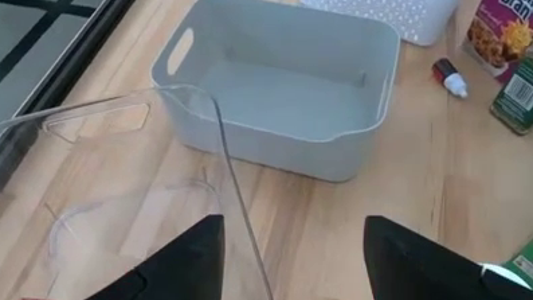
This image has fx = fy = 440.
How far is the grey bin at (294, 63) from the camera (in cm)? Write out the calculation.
Physical span ≈ 15.3 cm
Opposite edges: (252, 160), (290, 6)
Span in the image = √((290 - 252)² + (160 - 6)²) = 159 px
Distance from the camera = focal length × physical span / span in the image = 440 × 15.3 / 159 = 42.3 cm
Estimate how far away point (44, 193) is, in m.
0.39
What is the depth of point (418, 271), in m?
0.08
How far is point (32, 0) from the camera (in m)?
2.00
